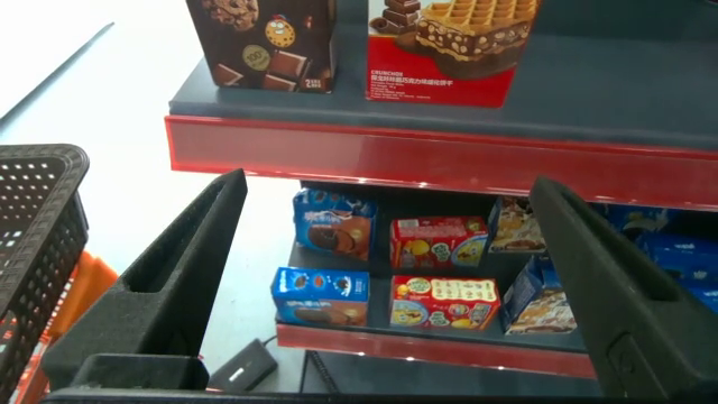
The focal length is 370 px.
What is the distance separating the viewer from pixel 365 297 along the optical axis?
1.721ft

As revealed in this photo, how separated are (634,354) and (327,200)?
569 mm

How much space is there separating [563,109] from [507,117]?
0.141ft

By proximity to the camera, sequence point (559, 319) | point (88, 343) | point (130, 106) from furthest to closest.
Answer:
point (130, 106) → point (559, 319) → point (88, 343)

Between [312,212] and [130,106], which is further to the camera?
[130,106]

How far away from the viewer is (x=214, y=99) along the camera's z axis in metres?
0.27

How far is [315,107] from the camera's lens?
0.867ft

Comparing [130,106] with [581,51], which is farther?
[130,106]

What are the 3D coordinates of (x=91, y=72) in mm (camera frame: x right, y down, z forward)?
(-1498, -757, 2010)

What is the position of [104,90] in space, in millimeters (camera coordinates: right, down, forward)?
(-1356, -626, 1917)

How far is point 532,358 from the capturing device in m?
0.58

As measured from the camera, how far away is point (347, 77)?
28.8 cm

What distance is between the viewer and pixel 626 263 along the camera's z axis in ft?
0.29

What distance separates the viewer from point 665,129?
24.4 cm

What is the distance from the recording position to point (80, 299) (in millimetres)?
328

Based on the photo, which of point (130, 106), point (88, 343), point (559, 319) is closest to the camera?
point (88, 343)

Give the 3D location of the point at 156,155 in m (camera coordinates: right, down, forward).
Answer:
(-0.916, -0.237, 1.632)

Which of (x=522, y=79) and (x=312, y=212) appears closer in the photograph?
(x=522, y=79)

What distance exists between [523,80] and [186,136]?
10.25 inches

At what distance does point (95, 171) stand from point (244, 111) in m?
1.69

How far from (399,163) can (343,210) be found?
36.0 centimetres

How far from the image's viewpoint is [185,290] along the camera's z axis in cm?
8.5

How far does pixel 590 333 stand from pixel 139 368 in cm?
10.3
